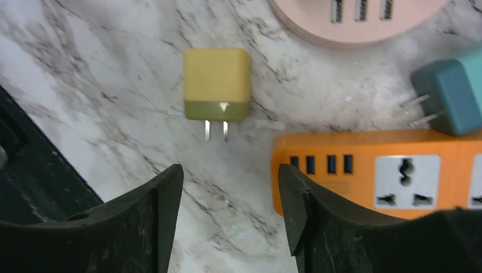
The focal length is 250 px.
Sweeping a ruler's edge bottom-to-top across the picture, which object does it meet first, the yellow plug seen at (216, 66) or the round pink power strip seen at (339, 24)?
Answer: the yellow plug
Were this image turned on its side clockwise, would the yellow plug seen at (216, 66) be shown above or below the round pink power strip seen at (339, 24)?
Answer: above
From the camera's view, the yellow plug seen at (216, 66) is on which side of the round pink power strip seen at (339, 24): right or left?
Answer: left
